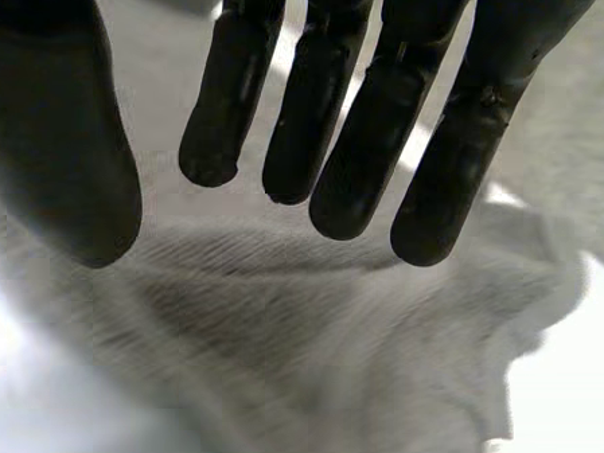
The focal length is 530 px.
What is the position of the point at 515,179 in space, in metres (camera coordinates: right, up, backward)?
(0.255, 0.056, -0.658)

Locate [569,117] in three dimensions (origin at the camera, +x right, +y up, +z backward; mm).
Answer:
(298, 121, -621)

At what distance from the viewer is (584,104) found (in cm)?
61.1

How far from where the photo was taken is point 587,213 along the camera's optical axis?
0.616m

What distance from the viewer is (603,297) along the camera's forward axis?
550 millimetres

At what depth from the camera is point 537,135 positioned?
2.105 ft

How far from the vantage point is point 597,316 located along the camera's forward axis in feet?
1.716

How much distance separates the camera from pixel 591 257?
0.606m

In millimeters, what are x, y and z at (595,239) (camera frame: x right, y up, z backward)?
(325, -16, -613)

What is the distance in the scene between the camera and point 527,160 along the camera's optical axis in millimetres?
649

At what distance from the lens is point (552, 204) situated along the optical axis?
0.636 metres

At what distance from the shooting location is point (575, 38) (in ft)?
2.006
